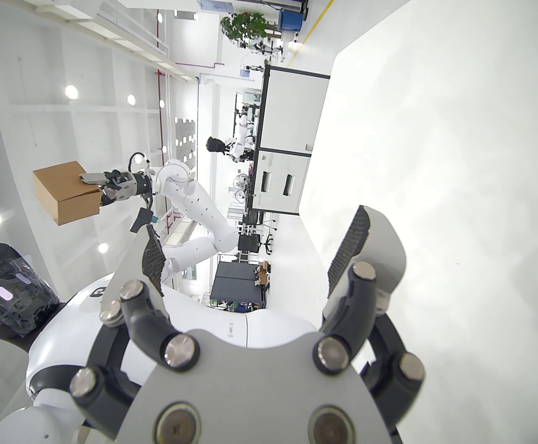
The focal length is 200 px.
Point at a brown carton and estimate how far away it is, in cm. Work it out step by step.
Position in the image: (66, 198)
Endpoints: (59, 164), (76, 219)
Size in the image = sqrt((76 - 59)**2 + (219 - 164)**2) = 58 px
Actual size ~ 11.3 cm
Depth = focal length * actual size / size in the image = 200 * 11.3 / 58 = 39.0 cm
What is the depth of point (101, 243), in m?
4.602
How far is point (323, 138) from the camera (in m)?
0.695
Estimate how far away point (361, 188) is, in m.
0.435
